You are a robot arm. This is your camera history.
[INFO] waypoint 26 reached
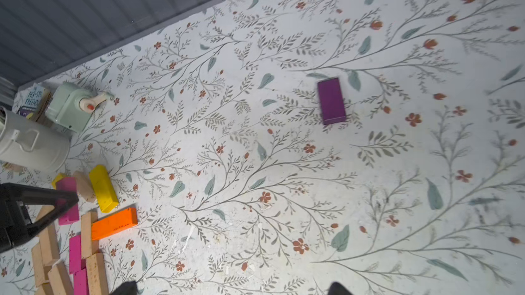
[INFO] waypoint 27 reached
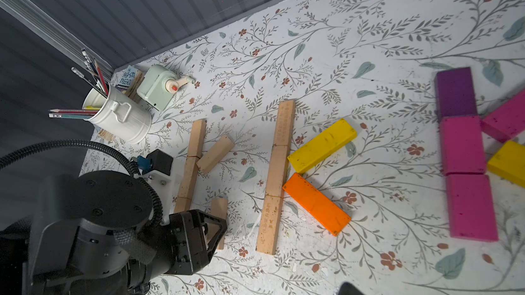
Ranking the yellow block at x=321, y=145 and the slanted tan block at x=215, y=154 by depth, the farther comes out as the slanted tan block.
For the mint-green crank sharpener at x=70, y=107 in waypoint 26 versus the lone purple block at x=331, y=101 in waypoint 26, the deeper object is the mint-green crank sharpener.
